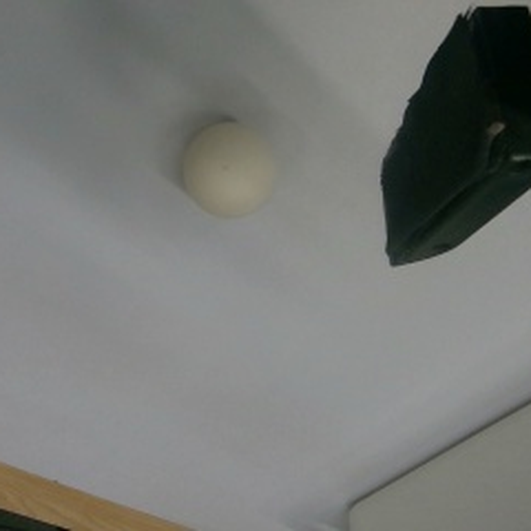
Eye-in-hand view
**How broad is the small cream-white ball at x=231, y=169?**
1.5 inches

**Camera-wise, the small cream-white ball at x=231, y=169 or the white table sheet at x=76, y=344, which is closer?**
the small cream-white ball

